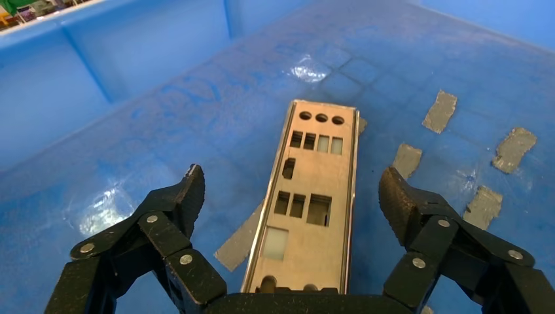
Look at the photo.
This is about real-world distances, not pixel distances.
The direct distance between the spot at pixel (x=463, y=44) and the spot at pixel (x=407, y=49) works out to 5.8 cm.
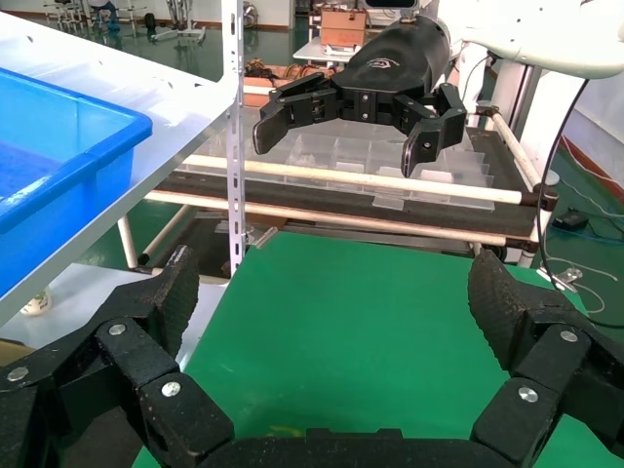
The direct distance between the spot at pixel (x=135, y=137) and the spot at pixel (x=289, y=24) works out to 502.5 cm.
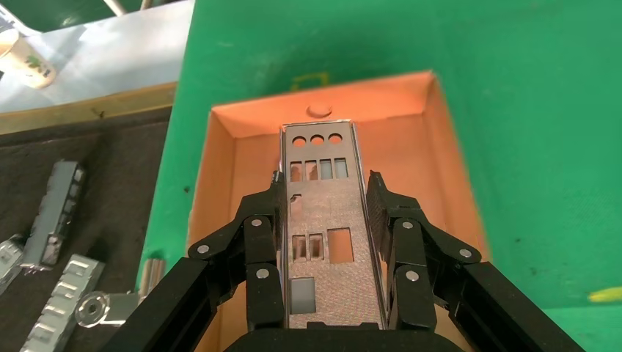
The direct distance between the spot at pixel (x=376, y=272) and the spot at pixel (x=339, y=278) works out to 1.6 cm.
